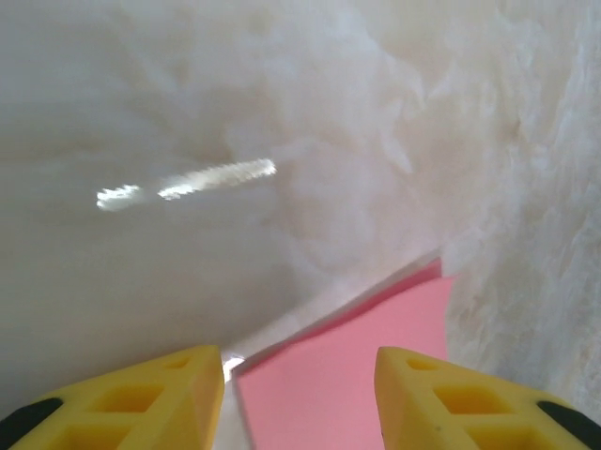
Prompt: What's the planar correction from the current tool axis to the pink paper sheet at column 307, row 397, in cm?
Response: 0.3 cm right and 2.5 cm down.

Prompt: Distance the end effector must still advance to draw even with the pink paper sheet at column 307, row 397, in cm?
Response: 1.0 cm.

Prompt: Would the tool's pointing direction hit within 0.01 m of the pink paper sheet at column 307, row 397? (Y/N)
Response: N.

